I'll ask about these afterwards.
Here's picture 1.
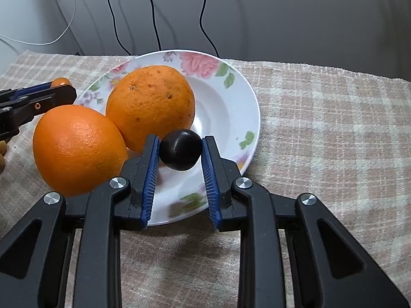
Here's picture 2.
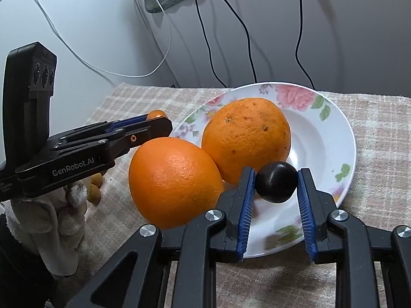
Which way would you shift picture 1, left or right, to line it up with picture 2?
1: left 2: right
2

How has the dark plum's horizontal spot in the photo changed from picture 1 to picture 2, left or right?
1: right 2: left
1

